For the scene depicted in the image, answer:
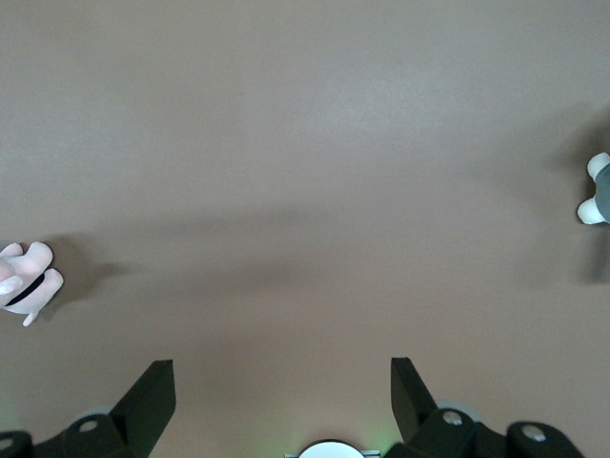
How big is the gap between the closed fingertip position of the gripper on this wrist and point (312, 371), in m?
0.55

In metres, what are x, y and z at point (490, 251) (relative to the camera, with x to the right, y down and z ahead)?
(0.305, 0.035, 0.612)

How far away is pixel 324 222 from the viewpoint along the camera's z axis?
24.17 inches

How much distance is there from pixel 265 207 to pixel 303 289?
15.6 cm

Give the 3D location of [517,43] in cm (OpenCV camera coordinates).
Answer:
(31.2, -27.8, 54.3)

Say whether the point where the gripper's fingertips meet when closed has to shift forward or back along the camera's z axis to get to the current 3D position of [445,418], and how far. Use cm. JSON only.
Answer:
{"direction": "back", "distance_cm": 6.0}

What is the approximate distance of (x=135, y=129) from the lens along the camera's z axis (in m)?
0.59

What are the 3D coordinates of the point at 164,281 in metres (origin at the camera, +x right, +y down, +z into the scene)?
(-0.251, 0.090, 0.646)

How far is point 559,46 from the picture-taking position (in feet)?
1.77

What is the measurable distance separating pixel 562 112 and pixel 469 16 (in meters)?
0.20

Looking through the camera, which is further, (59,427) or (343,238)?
(59,427)

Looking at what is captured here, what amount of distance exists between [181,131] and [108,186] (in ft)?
0.52

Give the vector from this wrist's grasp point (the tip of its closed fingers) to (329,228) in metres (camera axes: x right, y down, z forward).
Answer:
(0.047, -0.063, 0.452)

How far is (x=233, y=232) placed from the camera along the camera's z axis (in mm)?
623

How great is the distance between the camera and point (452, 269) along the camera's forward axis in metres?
0.62

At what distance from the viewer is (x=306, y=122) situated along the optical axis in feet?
1.91

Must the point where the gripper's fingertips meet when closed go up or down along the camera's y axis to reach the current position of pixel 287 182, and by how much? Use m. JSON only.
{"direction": "up", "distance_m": 0.138}

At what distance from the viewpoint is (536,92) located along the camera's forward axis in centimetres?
55.6

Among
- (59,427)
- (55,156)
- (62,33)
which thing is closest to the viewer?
(62,33)

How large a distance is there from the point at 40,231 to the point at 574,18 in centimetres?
91.2

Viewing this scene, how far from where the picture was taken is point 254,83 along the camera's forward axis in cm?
57.2

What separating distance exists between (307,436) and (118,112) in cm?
66.8

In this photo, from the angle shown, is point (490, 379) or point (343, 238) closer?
point (343, 238)

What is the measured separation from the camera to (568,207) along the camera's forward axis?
0.59 meters

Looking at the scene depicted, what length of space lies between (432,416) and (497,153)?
1.862 ft

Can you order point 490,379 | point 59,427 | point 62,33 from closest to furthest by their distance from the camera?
point 62,33 < point 490,379 < point 59,427
